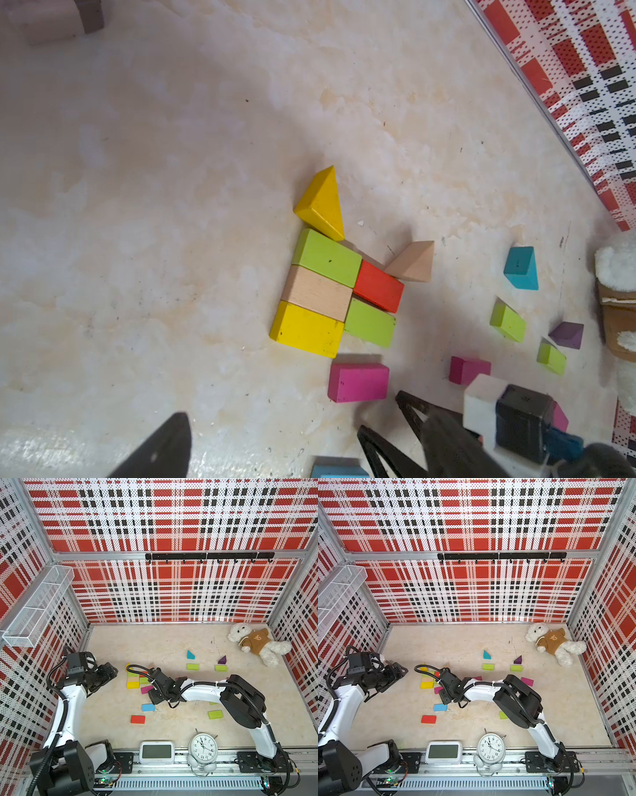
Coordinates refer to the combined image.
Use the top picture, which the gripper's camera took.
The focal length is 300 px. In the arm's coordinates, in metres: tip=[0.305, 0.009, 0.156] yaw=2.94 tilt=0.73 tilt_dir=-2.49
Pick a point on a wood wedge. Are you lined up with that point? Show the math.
Wood wedge: at (412, 261)
Where the gripper would land if lowered vertically: (209, 345)
Gap right in the image ≈ 0.184 m
Gap up in the image ≈ 0.061 m
Image right, in the arm's axes = (cos(yaw), sin(yaw)) = (cos(2.94), sin(2.94)) = (-0.980, 0.200)
Image up, in the arm's axes = (-sin(yaw), cos(yaw)) = (-0.200, -0.980)
Move = gap right × image right + gap up × image up = 0.184 × (-0.980, 0.200) + 0.061 × (-0.200, -0.980) = (-0.193, -0.023) m
Goal = tip + move = (0.305, 0.009) + (-0.193, -0.023) = (0.112, -0.014) m
Distance to move = √((-0.193)² + (-0.023)²) = 0.194 m
Lined up (within 0.02 m)? 0.194 ≥ 0.02, so no
